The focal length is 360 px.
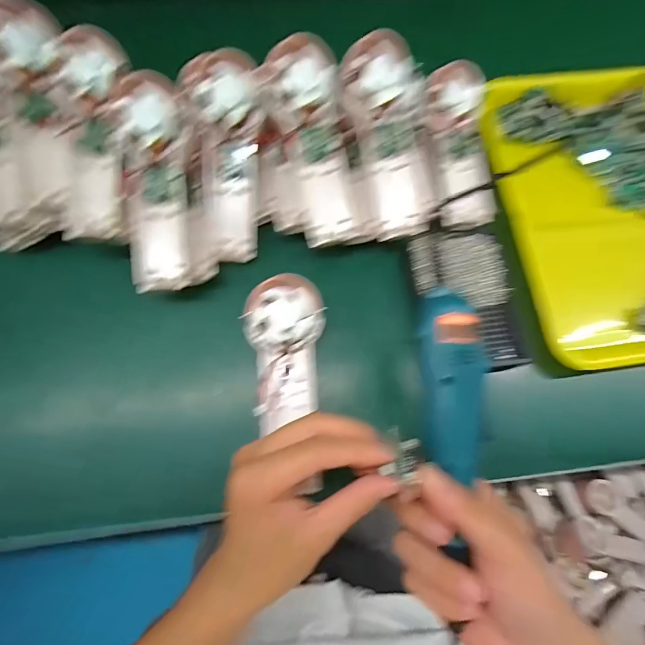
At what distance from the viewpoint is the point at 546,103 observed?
409 mm

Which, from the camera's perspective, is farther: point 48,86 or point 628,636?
point 628,636

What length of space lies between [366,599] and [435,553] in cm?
20.9

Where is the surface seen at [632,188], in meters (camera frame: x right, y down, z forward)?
(0.340, -0.146, 0.392)

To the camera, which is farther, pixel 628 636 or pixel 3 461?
pixel 628 636

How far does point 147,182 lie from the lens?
0.319m

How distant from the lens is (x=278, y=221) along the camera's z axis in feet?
1.143

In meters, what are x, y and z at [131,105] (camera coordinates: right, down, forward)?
(-0.163, -0.185, 0.306)

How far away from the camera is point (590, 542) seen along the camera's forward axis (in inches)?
25.82

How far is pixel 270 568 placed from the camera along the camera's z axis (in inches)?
8.60

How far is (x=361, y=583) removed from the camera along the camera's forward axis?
36.4 centimetres

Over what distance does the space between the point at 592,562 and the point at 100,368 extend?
0.969 meters

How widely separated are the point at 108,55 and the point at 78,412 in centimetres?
46.3

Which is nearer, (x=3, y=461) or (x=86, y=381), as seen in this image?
(x=3, y=461)

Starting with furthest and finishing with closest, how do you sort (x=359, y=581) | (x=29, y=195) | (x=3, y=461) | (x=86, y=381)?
(x=86, y=381) > (x=3, y=461) > (x=359, y=581) > (x=29, y=195)

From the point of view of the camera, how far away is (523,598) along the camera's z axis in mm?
206

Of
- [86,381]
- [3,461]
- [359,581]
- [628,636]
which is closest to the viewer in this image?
[359,581]

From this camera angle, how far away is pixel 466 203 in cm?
36.3

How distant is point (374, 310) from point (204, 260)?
206mm

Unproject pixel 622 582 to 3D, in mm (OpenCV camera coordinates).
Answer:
(566, 491, 675)

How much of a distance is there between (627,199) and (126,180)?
0.515m

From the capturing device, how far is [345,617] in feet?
1.123

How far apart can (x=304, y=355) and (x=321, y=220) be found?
0.129m
